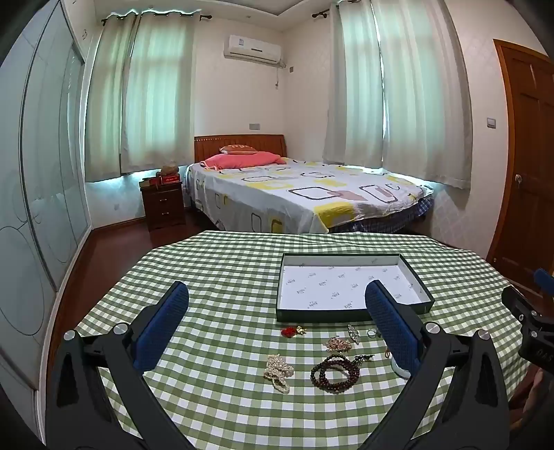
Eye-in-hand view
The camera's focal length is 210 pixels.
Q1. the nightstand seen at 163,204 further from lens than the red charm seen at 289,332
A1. Yep.

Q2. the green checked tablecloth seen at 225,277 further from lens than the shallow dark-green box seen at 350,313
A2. Yep.

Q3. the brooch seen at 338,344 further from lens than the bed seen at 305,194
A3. Nope.

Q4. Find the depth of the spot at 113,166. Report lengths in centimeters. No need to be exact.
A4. 173

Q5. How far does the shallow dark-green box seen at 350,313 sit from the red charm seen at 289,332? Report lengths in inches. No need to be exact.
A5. 4

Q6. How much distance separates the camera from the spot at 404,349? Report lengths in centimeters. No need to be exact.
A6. 6

